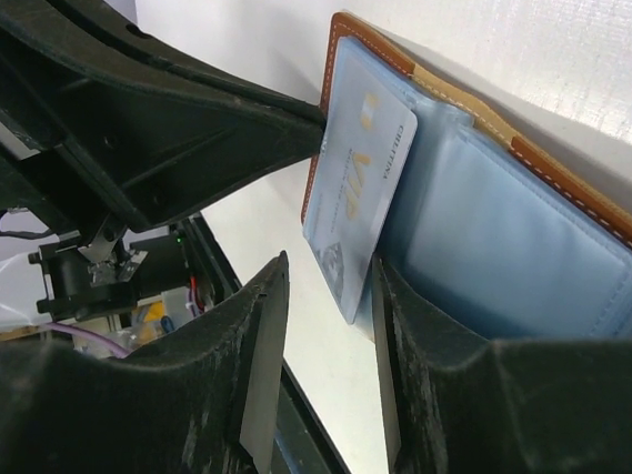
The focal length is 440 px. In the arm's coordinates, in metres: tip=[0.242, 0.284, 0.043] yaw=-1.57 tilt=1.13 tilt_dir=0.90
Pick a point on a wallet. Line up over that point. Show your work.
Wallet: at (533, 232)
Going straight down, the gripper lands at: (359, 260)
Gap right in the picture ≈ 0.065 m
Gap up in the picture ≈ 0.028 m
Picture right, in the arm's axes = (cos(yaw), sin(yaw)) = (cos(-1.57), sin(-1.57)) = (0.001, -1.000)
Picture up, in the arm's axes = (-sin(yaw), cos(yaw)) = (1.000, 0.001)
Move = gap right × picture right + gap up × picture up = 0.065 × (0.001, -1.000) + 0.028 × (1.000, 0.001) = (0.028, -0.065) m
Goal = tip + move = (0.242, 0.284) + (0.028, -0.065) = (0.270, 0.219) m
Distance to move = √(0.028² + (-0.065)²) = 0.071 m
Already lined up (within 0.02 m)? 0.071 ≥ 0.02, so no
